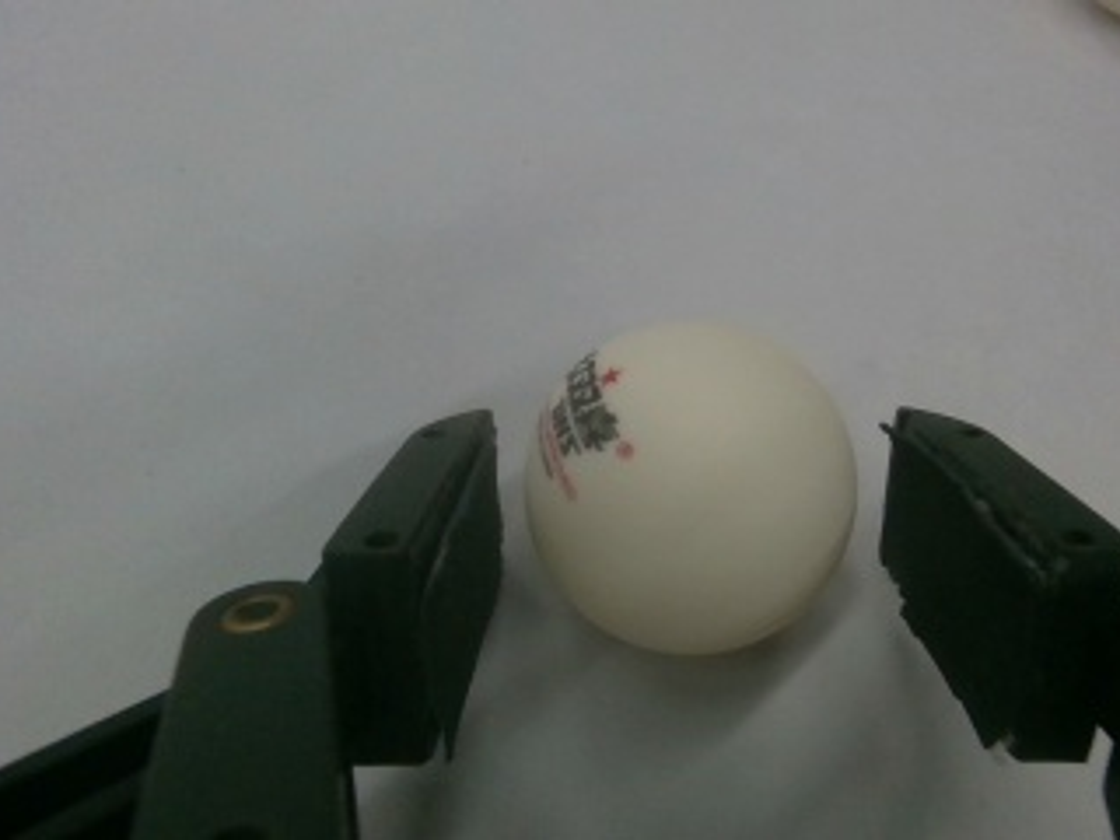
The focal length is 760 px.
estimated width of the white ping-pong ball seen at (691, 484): 1.4 in.
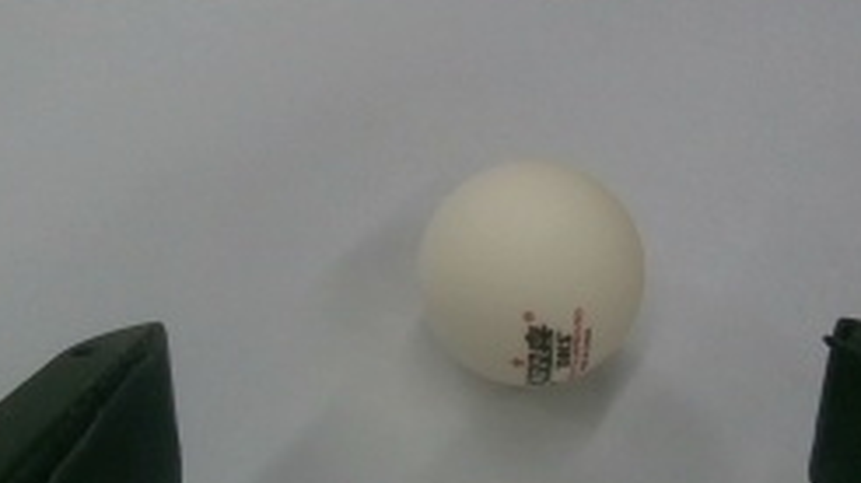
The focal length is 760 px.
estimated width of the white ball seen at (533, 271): 1.5 in.
